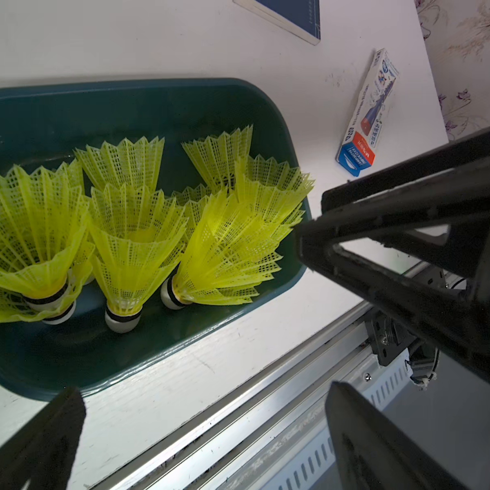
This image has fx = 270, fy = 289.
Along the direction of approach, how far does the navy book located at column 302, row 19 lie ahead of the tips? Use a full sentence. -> The axial distance from the jaws to the navy book located at column 302, row 19 is 35.7 centimetres.
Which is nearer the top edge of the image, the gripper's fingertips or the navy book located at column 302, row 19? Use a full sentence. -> The navy book located at column 302, row 19 is nearer the top of the image than the gripper's fingertips.
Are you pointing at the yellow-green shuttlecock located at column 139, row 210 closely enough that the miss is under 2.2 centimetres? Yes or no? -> no
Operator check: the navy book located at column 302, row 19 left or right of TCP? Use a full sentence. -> For alignment with the navy book located at column 302, row 19, the direction of travel is right.
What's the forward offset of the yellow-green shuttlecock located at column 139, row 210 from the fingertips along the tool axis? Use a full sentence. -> Looking down the gripper's axis, the fingertips are behind the yellow-green shuttlecock located at column 139, row 210 by 12.3 centimetres.
